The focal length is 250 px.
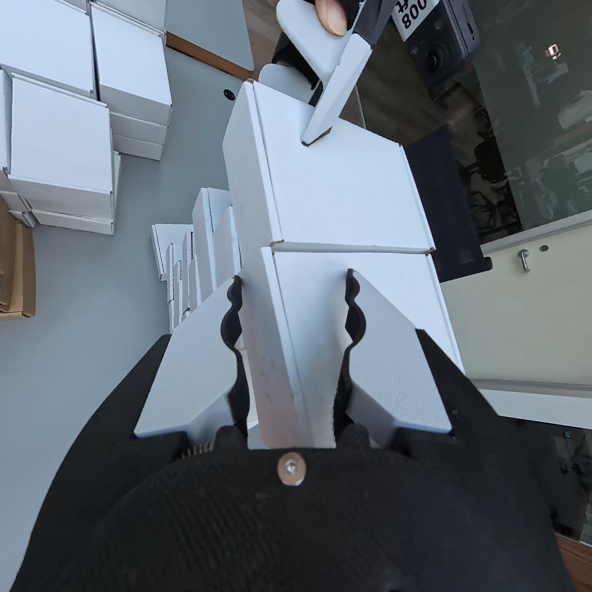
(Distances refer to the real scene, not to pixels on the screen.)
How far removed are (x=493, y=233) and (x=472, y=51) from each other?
4390mm

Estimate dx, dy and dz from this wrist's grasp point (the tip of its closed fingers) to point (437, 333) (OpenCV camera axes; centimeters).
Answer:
(10.6, 4.1, 3.0)

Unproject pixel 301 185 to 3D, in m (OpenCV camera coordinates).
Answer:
(0.003, -0.066, 0.149)

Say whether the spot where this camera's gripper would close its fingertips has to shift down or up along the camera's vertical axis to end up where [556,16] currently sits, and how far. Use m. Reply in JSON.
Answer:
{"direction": "up", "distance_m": 1.617}

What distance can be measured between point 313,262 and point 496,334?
2177mm

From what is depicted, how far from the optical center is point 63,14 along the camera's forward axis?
38.9 centimetres

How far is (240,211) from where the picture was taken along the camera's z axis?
0.160m

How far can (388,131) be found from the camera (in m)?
2.839

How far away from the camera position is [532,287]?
1599 millimetres

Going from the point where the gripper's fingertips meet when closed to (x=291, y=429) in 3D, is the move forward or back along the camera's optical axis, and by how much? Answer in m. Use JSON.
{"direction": "back", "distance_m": 0.033}

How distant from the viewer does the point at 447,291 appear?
2.011 m

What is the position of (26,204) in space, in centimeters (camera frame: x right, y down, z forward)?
(-41.4, -14.0, 38.2)

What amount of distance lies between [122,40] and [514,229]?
14.765 feet

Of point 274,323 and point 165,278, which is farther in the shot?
point 165,278

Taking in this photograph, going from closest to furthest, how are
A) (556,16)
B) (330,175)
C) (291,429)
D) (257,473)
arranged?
(257,473) → (291,429) → (330,175) → (556,16)

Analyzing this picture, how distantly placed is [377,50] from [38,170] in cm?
424.5

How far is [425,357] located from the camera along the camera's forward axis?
0.263 feet

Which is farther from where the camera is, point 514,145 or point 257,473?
point 514,145

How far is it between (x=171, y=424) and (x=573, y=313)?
2172 millimetres

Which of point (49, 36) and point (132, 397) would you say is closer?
point (132, 397)

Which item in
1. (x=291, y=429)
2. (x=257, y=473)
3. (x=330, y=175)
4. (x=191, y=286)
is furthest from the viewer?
(x=191, y=286)

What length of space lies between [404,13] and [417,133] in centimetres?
390.4

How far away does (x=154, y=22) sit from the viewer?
1.507ft

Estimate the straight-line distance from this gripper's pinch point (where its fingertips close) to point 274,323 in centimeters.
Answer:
4.0

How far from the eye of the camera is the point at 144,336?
0.494m

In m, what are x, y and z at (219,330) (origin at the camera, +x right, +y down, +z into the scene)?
(-0.029, 0.013, 0.092)

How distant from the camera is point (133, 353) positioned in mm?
479
